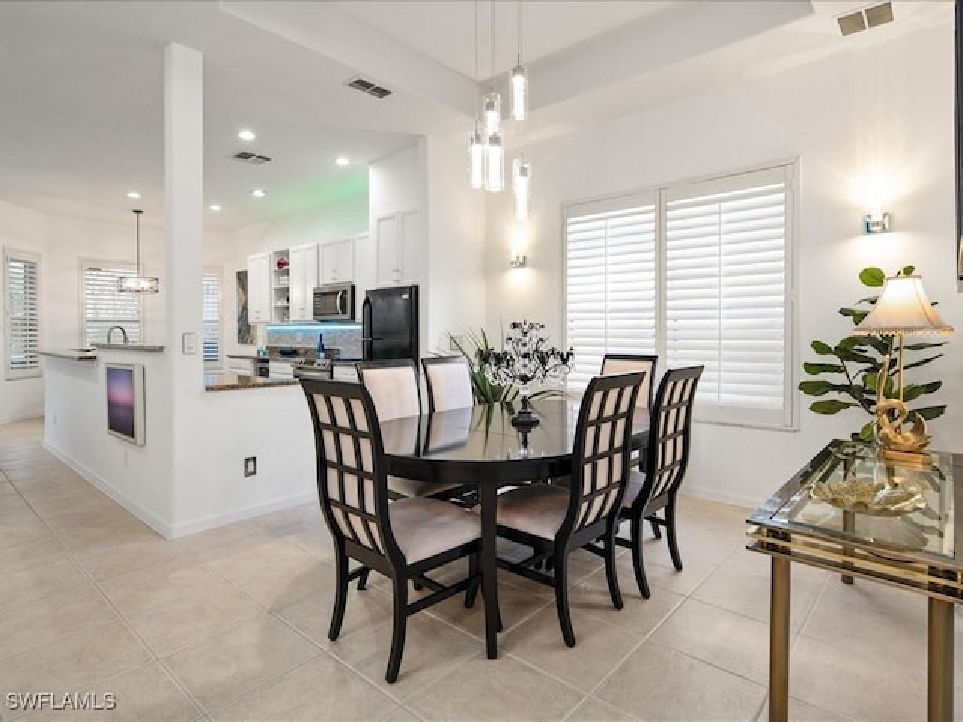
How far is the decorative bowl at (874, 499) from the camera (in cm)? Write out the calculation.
Opposite edges: (809, 491), (926, 503)
Real size: about 34.0 cm
Size in the image = sqrt((926 - 809)^2 + (503 - 491)^2) = 118 px
Focal length: about 540 px
Depth = focal length * real size / size in the image = 540 * 34.0 / 118 = 155.6 cm
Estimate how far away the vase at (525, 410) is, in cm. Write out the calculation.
Opposite edges: (526, 384), (514, 427)
Real size: about 22.8 cm
Size in the image = sqrt((526 - 514)^2 + (427 - 384)^2) = 45 px
Depth = focal length * real size / size in the image = 540 * 22.8 / 45 = 273.6 cm
